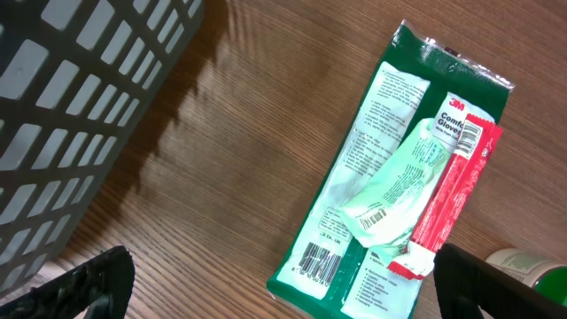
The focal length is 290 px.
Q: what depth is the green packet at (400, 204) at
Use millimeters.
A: 245 mm.
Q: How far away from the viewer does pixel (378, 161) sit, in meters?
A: 0.27 m.
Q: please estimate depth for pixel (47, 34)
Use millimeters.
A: 135 mm.
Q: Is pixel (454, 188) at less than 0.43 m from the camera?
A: Yes.
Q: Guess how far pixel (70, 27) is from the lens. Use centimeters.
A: 14 cm.
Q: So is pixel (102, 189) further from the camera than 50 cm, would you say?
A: No.
